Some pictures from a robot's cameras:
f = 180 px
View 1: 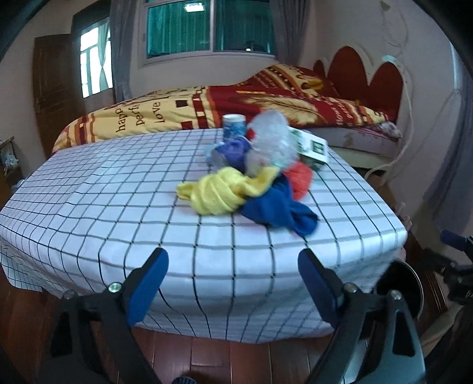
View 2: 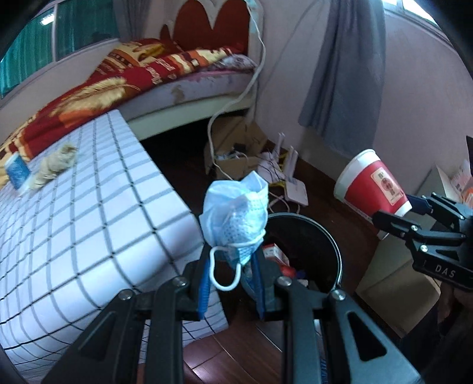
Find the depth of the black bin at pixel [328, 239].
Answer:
374mm
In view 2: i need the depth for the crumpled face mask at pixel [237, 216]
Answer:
98mm
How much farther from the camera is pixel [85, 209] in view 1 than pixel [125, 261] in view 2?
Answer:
127mm
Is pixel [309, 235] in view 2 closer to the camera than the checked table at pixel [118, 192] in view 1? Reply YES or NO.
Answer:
NO
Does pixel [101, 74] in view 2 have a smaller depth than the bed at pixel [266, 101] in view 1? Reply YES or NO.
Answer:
NO
